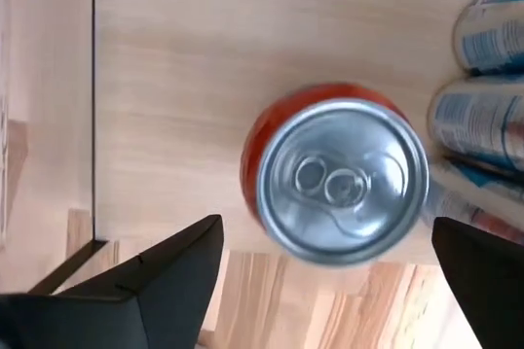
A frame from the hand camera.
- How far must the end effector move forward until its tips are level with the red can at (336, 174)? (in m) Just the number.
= 0.021
